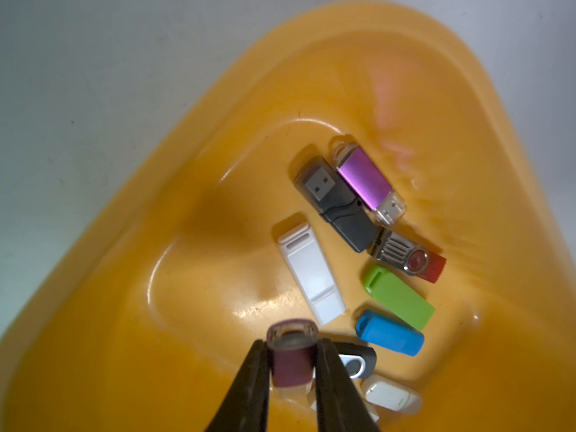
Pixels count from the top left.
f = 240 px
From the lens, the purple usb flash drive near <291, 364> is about 9 cm away.
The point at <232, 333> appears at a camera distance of 14 cm.
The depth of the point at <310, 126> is 12 cm.
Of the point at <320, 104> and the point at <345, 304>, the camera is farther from the point at <345, 304>.
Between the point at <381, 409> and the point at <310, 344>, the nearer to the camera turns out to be the point at <310, 344>.
